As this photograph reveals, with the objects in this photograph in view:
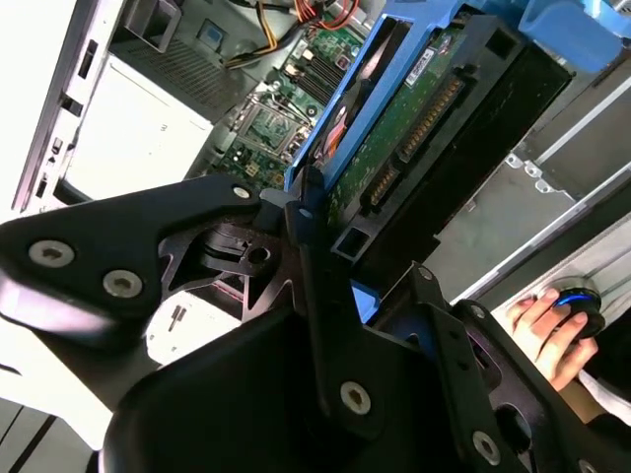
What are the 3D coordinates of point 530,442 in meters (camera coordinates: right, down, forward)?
(0.051, 0.050, 0.092)

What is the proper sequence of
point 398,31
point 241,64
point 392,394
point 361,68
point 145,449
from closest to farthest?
point 145,449 → point 392,394 → point 398,31 → point 361,68 → point 241,64

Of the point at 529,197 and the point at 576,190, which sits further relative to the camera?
the point at 529,197

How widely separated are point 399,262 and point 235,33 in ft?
1.112

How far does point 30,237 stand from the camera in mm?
67

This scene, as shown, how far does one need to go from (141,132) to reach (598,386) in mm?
1081

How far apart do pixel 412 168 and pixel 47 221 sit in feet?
0.294

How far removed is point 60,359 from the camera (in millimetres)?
63

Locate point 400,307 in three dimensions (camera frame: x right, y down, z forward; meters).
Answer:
(0.026, 0.022, 0.117)

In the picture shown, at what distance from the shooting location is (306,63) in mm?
365

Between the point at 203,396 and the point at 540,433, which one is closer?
the point at 203,396

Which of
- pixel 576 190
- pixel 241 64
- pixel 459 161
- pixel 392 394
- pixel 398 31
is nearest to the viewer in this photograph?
pixel 392 394

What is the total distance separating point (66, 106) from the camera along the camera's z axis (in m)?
0.265

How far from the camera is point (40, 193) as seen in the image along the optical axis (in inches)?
11.91

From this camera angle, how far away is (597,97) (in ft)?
1.147

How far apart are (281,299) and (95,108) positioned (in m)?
0.250

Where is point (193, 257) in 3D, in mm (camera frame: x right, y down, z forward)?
(-32, 6, 104)

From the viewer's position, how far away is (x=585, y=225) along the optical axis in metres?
0.267

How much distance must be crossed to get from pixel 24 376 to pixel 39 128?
0.853ft

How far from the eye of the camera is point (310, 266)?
0.092m

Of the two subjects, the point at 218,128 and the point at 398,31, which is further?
the point at 218,128

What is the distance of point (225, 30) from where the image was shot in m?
0.375
